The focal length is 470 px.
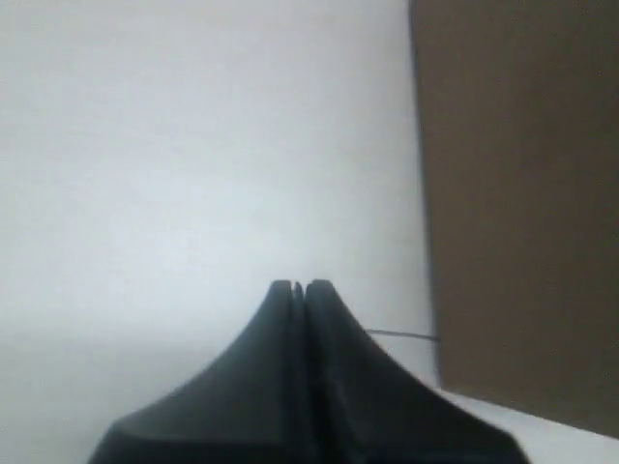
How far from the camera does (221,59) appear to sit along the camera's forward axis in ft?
1.243

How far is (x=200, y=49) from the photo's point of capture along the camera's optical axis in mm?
378

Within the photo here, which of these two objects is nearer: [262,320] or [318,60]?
[262,320]

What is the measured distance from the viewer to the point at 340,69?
0.396m

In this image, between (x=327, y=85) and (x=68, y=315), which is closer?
(x=68, y=315)

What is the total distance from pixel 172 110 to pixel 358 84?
150mm

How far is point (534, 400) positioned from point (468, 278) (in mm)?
83

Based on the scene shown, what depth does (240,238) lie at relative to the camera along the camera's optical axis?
33.8cm

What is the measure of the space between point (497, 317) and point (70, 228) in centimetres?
27.0

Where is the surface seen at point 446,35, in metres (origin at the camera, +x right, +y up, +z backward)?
(0.099, 0.125, -0.341)

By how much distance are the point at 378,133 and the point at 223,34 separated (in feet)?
0.487

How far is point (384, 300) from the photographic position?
0.345 m

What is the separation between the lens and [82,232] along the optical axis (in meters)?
0.318

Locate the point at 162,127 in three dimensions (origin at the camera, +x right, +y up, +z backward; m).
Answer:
(-0.107, 0.062, -0.352)

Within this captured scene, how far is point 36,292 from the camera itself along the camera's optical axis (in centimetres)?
30.1

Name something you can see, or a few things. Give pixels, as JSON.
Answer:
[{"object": "plain brown carton wall", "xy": [522, 193]}]

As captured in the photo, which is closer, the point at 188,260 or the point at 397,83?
the point at 188,260

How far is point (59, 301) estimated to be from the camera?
0.303 meters
